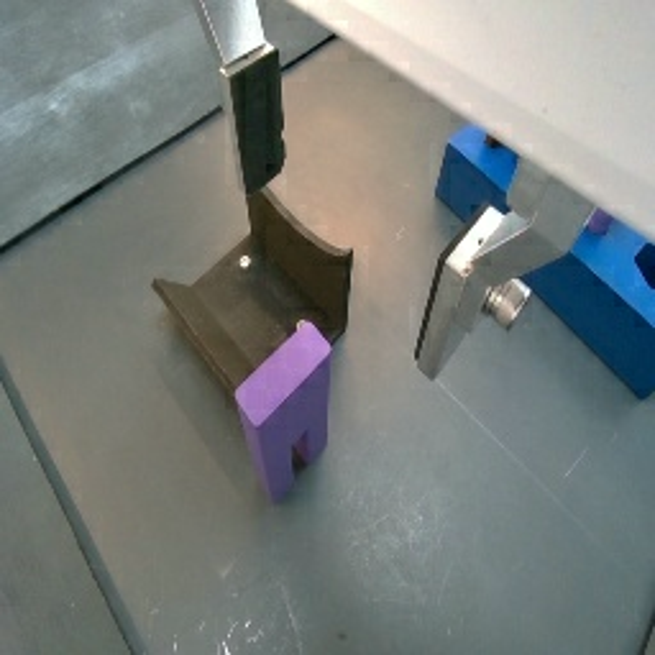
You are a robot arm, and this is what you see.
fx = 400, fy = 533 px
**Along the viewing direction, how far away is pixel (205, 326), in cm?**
31.6 cm

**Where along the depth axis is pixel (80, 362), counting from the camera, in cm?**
32.8 cm

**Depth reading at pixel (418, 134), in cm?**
46.4 cm

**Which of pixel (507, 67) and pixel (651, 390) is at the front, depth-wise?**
pixel (507, 67)

